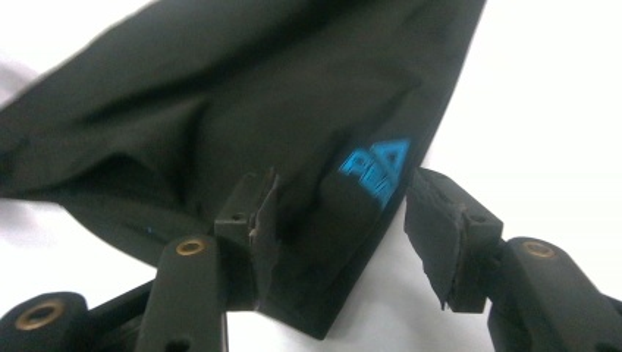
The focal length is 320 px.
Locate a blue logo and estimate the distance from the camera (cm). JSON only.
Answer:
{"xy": [376, 167], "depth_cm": 12.3}

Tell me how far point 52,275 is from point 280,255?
0.390 feet

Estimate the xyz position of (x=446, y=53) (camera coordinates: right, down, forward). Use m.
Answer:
(0.070, -0.063, 0.163)

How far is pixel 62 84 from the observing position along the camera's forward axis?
0.566 ft

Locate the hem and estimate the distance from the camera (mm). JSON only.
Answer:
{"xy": [330, 242], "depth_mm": 108}

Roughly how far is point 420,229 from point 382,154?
1.78 inches

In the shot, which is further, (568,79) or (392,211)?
(568,79)

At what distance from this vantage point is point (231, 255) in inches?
2.84

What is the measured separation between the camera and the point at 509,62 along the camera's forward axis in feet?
0.541

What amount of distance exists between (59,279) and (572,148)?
24.2 centimetres

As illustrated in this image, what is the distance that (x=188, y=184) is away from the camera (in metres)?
0.140

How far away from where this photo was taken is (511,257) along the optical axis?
6.6 cm

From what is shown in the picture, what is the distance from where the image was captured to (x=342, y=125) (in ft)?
0.449

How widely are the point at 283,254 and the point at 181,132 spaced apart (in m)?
0.080

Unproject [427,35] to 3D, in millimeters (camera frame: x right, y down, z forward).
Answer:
(62, -74, 167)

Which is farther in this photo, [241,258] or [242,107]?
[242,107]

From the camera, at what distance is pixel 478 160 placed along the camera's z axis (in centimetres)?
14.4

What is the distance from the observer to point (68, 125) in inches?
6.36

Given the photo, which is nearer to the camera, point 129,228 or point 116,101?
point 129,228
